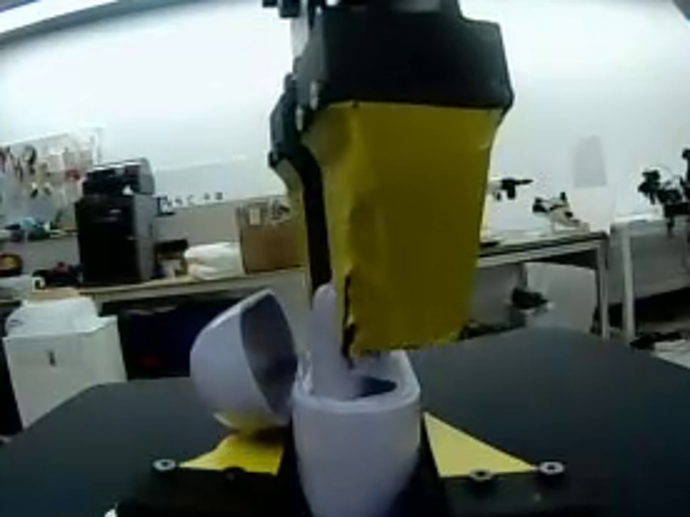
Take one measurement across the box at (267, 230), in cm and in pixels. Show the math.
Real size ≈ 30.6 cm
Edges: (263, 204), (273, 268)
Apparent size = √((273 − 263)² + (268 − 204)²) = 65 px
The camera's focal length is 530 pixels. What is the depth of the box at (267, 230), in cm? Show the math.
Depth = focal length × real size / apparent size = 530 × 30.6 / 65 = 249.5 cm
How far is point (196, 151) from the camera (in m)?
3.01
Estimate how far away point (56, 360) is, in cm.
184.3
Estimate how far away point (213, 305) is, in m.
2.74
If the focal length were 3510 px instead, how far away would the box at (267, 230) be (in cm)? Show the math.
Depth = focal length × real size / apparent size = 3510 × 30.6 / 65 = 1652.4 cm
